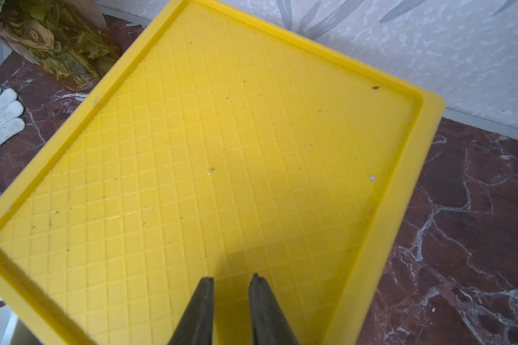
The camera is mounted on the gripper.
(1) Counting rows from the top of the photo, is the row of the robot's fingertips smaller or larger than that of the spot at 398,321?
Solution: Smaller.
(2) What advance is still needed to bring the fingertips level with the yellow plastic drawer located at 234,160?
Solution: 0.046 meters.
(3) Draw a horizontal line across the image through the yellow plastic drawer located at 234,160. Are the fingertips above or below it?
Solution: Below.
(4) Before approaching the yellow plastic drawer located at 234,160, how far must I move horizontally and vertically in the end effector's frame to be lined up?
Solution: 0.001 meters right; 0.037 meters up.
